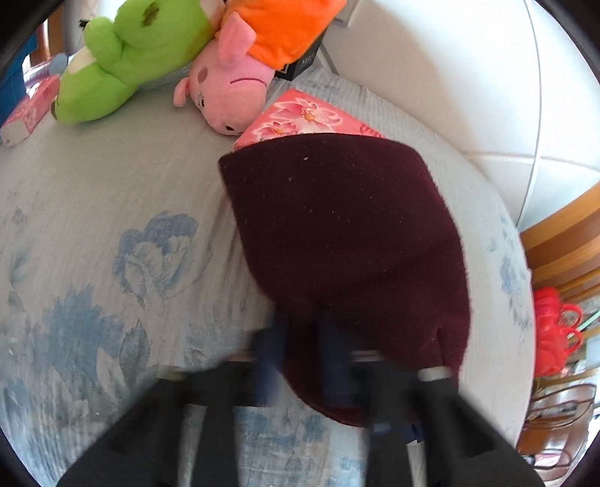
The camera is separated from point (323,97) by 10 in.
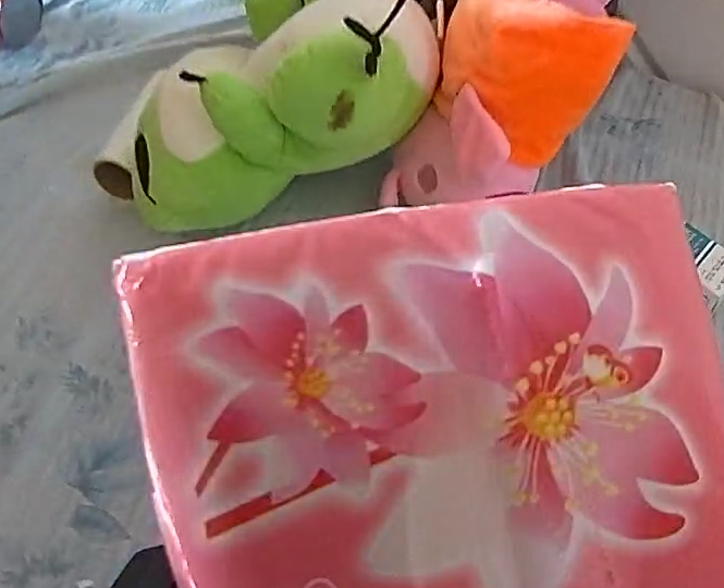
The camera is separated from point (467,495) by 3 in.
